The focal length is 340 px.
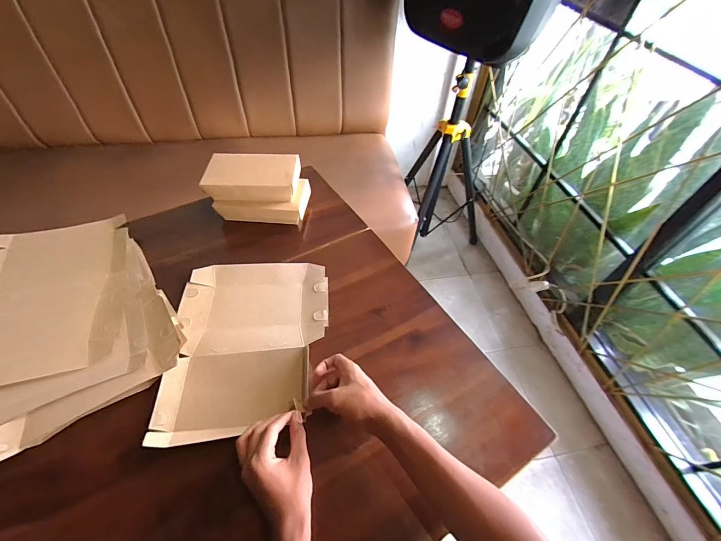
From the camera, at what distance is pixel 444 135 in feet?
4.168

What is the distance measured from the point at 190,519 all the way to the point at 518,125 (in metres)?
1.819

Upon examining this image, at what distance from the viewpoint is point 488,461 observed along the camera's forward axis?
0.467 metres

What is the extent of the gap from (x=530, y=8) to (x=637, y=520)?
151.6cm

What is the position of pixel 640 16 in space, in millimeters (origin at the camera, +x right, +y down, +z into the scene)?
(876, -797, 1056)

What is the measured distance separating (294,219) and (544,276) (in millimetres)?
1109

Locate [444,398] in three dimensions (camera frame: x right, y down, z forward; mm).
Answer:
(127, 194, 514)

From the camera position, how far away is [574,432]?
1217 millimetres

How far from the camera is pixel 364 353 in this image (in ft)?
1.791

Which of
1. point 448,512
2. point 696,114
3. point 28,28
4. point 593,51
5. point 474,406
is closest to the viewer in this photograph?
point 448,512

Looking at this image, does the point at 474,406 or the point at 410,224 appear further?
the point at 410,224

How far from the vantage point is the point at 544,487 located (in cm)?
110.4

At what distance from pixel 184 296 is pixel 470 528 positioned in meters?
0.546

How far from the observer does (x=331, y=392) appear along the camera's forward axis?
434 millimetres

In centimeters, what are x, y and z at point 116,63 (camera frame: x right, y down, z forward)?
(-85.7, -72.4, 118.2)

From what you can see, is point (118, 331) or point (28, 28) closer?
point (118, 331)

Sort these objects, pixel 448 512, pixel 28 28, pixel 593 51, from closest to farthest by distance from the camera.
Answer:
pixel 448 512 < pixel 28 28 < pixel 593 51

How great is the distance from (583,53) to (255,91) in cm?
131.9

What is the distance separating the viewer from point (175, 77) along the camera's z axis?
123.8cm

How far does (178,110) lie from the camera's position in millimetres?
1300

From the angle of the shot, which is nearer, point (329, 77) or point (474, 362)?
point (474, 362)

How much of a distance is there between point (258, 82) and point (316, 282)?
40.77 inches

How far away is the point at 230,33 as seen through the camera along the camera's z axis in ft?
3.881
